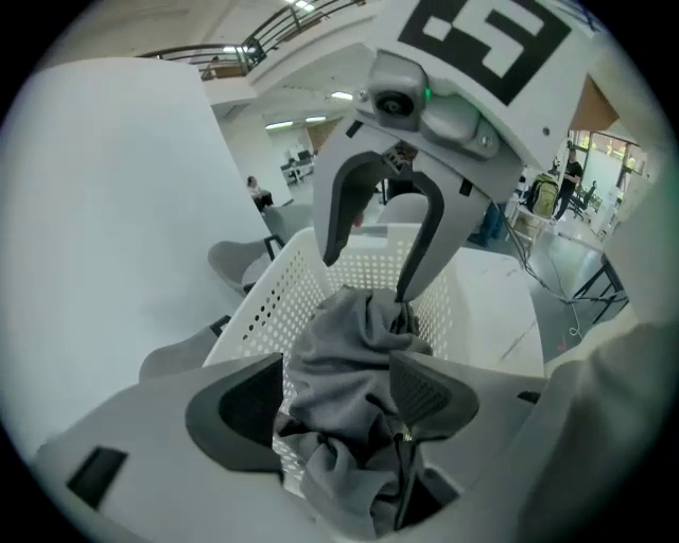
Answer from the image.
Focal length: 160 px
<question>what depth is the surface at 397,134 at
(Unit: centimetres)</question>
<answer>Roughly 9.2 centimeters from the viewpoint.</answer>
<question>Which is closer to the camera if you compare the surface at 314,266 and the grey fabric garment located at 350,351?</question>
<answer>The grey fabric garment located at 350,351, it seems.</answer>
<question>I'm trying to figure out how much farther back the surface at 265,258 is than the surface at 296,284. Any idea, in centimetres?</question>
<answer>Roughly 85.4 centimeters.</answer>
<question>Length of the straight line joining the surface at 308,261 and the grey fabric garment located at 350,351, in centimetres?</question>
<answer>I'd say 21.1 centimeters.</answer>
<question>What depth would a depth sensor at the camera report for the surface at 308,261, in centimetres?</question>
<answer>It's roughly 33.5 centimeters from the lens.</answer>
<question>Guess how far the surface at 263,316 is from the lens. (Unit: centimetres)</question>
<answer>Its depth is about 23.2 centimeters.</answer>
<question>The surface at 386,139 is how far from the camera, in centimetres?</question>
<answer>Somewhere near 9.6 centimeters.</answer>
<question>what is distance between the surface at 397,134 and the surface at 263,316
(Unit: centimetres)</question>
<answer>~27.4 centimeters</answer>
